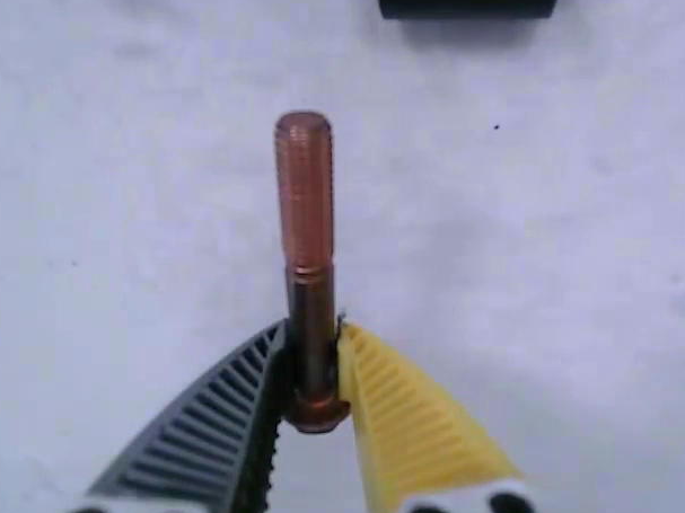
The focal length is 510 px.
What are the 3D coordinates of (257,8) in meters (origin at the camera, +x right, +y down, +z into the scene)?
(-0.022, -0.064, 0.132)

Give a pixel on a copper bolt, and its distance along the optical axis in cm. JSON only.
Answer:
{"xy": [305, 201], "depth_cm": 9.9}

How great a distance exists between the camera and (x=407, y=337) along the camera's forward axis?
0.524ft

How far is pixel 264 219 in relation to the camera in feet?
0.518

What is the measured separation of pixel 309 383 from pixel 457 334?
0.174 ft

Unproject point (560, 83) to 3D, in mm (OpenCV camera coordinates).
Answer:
(51, -40, 119)

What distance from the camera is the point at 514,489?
0.258 feet

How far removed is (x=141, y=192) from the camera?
0.548 ft

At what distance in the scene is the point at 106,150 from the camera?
16.4 centimetres

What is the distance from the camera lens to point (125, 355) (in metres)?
0.203

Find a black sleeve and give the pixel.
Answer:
(468,0)

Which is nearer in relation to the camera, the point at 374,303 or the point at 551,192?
the point at 551,192

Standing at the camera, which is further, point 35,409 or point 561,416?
point 35,409

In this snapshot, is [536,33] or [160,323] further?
[160,323]

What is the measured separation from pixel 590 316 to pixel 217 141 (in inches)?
4.61

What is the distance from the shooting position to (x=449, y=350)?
0.515 feet

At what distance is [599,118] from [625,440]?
0.314ft

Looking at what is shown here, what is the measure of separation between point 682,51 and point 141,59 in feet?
0.450

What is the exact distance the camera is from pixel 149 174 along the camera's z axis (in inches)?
6.43
